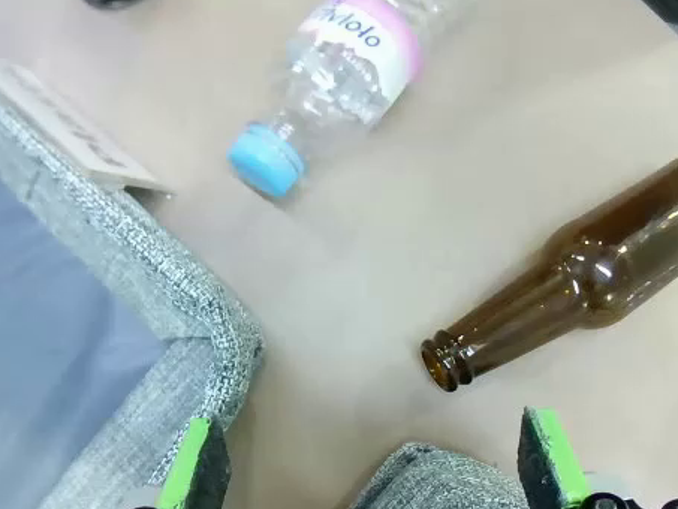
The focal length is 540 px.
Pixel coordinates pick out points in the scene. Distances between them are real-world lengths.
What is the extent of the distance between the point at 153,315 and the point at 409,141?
0.498 feet

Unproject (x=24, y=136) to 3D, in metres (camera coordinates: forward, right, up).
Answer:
(0.156, -0.104, 0.040)

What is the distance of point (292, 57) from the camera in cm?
23.5

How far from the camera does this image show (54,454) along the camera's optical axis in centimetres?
21.8

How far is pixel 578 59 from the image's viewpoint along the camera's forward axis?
297mm

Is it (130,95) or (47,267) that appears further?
(130,95)

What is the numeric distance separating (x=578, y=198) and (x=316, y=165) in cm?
14.4

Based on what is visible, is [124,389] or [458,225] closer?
[124,389]

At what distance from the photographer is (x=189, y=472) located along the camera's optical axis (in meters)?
0.11

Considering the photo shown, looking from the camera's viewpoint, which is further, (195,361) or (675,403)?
(675,403)

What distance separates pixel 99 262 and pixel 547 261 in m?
0.21

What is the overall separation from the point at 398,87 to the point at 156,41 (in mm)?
136

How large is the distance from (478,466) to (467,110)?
7.22 inches

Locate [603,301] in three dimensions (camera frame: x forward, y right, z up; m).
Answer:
(0.232, 0.124, -0.021)

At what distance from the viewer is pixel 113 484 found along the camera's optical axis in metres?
0.21

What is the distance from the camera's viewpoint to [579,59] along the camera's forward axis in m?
0.30

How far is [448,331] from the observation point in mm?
247

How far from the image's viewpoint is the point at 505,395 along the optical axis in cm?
25.6

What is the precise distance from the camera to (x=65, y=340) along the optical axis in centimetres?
22.9

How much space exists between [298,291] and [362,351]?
4.2cm

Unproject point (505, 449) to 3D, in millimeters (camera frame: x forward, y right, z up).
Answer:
(251, 83, -98)
